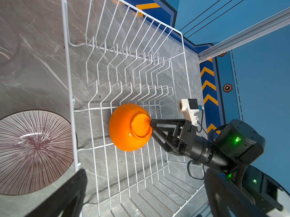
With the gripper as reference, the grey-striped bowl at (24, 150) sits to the left.
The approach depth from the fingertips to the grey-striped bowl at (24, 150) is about 0.104 metres.
